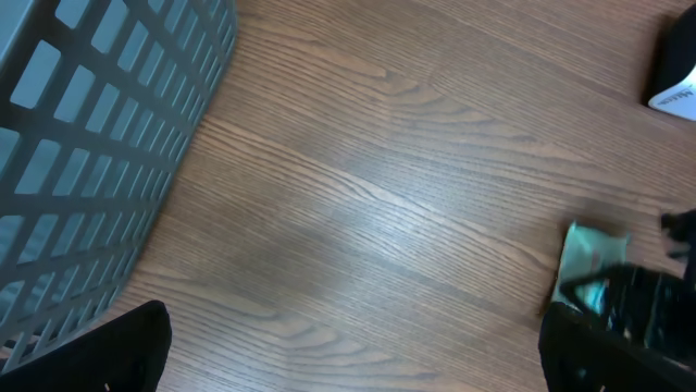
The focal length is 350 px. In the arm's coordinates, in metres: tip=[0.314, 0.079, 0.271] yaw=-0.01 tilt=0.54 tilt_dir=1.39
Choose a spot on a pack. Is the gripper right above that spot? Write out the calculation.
Pack: at (588, 256)
Where the gripper would land: (321, 249)
Gap right in the picture ≈ 0.295 m
Gap up in the picture ≈ -0.006 m
Picture right, in the arm's axes = (cos(yaw), sin(yaw)) = (cos(-0.01), sin(-0.01)) = (1.000, -0.010)
Picture up, in the arm's axes = (-sin(yaw), cos(yaw)) = (0.010, 1.000)
Move = gap right * picture right + gap up * picture up = 0.295 * (1.000, -0.010) + (-0.006) * (0.010, 1.000) = (0.295, -0.009) m
New position = tip + move = (0.314, 0.079) + (0.295, -0.009) = (0.609, 0.070) m
Distance to move = sqrt(0.295^2 + (-0.009)^2) = 0.295 m
Lined up (within 0.02 m)? 0.295 >= 0.02, so no
